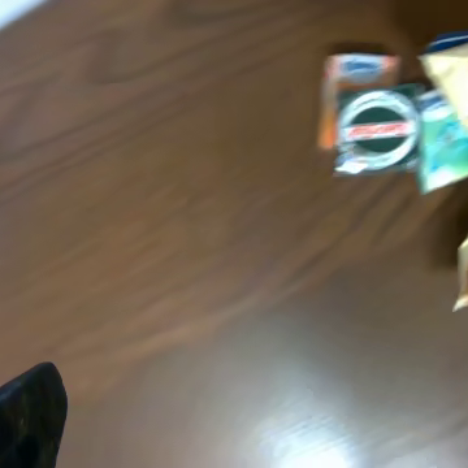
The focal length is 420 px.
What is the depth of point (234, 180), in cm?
37.8
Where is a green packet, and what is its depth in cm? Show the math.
Position in the image: (456, 160)
Opposite edges: (427, 92), (458, 180)
Apparent size = √((458 − 427)² + (180 − 92)²) = 93 px
Actual size ≈ 7.4 cm
Depth = focal length × actual size ÷ apparent size = 420 × 7.4 ÷ 93 = 33.4 cm
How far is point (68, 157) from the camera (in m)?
0.40
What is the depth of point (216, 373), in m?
0.38
